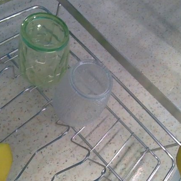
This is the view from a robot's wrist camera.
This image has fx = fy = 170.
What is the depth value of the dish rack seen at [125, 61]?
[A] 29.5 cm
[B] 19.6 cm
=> [B] 19.6 cm
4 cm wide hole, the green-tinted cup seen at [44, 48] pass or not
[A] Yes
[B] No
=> [B] No
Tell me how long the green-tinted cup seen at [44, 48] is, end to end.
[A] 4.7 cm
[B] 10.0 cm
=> [B] 10.0 cm
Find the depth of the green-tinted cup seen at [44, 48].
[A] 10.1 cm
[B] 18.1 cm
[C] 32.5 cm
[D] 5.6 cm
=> [B] 18.1 cm
